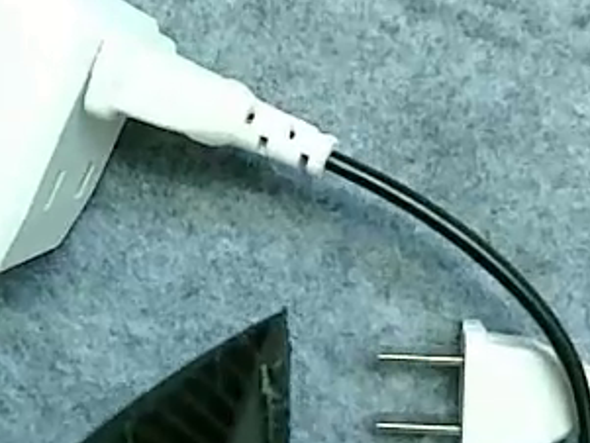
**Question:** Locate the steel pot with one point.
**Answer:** no steel pot in this image

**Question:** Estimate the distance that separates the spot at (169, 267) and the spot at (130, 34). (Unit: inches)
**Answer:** 1.9

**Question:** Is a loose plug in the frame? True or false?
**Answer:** true

